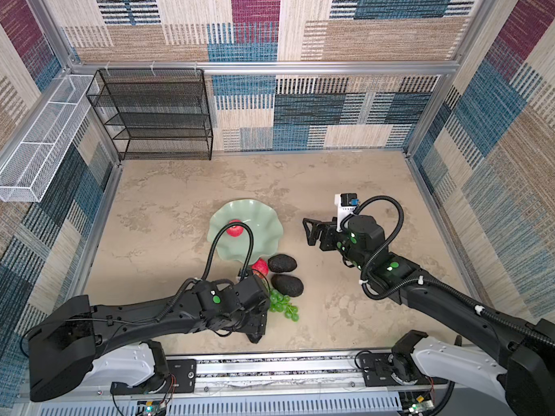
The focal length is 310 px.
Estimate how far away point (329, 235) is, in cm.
72.9
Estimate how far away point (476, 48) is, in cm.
90.1
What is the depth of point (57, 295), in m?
0.888
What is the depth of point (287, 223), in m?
1.040
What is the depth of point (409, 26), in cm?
89.5
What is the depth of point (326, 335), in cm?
81.0
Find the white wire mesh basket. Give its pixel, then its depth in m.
(26, 174), 0.716 m
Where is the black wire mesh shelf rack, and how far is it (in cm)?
(153, 113), 112.7 cm
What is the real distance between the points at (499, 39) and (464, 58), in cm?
12.2
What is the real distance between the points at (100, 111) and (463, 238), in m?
1.297
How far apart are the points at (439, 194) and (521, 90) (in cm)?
43.5
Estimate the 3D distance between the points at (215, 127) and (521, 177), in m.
0.928
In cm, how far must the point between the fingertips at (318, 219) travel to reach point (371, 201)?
17.3
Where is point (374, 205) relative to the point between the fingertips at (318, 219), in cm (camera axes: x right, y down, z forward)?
9.9, -4.8, -13.4
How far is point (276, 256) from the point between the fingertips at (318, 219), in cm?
17.8
